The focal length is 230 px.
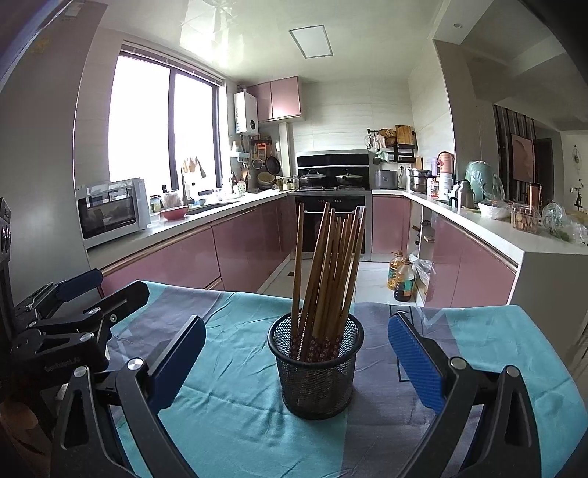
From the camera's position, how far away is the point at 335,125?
245.9 cm

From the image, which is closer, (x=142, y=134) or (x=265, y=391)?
(x=265, y=391)

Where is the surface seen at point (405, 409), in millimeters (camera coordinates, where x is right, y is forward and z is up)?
(122, 182, -170)

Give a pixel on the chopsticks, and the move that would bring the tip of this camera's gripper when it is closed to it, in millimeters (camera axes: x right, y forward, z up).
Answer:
[327,264], offset (34, 112, 25)

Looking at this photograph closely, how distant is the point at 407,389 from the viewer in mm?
207

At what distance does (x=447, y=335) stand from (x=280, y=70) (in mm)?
2797

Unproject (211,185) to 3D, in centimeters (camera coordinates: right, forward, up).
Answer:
(-86.9, 218.6, 72.1)

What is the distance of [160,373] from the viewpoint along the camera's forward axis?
63mm

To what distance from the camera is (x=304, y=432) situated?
0.18 metres

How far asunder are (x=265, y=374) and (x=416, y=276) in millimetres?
1660

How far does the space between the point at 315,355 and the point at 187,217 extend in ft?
3.83

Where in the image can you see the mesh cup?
(316, 371)

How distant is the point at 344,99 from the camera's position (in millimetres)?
2304

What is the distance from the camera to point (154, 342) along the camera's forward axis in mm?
307

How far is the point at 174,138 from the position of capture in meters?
1.54

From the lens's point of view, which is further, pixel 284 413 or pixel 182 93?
pixel 182 93

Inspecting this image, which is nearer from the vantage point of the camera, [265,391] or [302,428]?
[302,428]

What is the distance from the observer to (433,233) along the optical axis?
1.40 m

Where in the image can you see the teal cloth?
(235, 423)

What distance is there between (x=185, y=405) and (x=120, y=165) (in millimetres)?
1557
